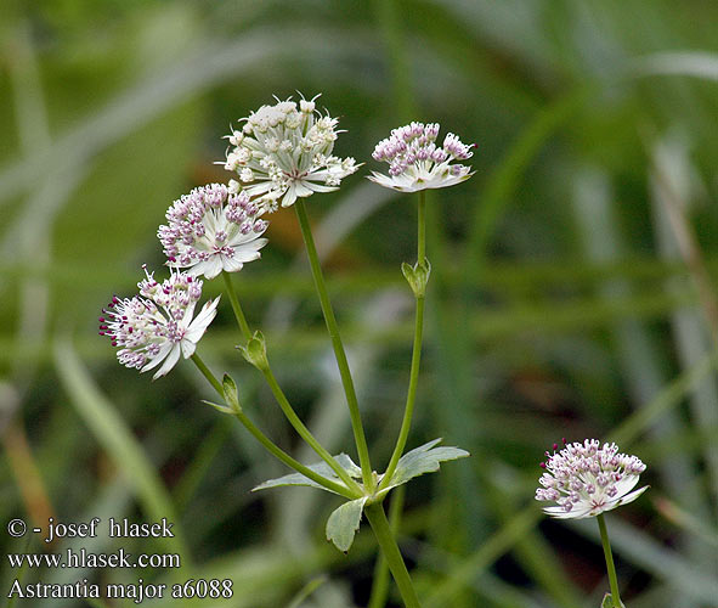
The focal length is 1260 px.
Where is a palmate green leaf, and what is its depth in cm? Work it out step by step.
Pixel: (316, 469)
Edges: (252, 490), (360, 468)
Apparent size = √((360 - 252)² + (490 - 468)²) = 110 px
Actual size ≈ 2.5 cm
Distance from the camera = focal length · actual size / apparent size = 1260 · 2.5 / 110 = 28.6 cm
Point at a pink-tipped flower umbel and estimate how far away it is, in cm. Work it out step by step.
Pixel: (287, 153)
Edges: (226, 161), (352, 158)
Apparent size = √((352 - 226)² + (161 - 158)²) = 126 px
Actual size ≈ 2.9 cm
Distance from the camera = focal length · actual size / apparent size = 1260 · 2.9 / 126 = 29.0 cm
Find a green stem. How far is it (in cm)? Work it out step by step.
Pixel: (416, 355)
Edges: (384, 487), (423, 192)
Apparent size = √((423 - 384)² + (487 - 192)²) = 298 px
Actual size ≈ 6.4 cm
Distance from the camera = focal length · actual size / apparent size = 1260 · 6.4 / 298 = 27.1 cm
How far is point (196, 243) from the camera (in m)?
0.276
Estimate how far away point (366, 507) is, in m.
0.273
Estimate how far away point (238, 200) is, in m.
0.271
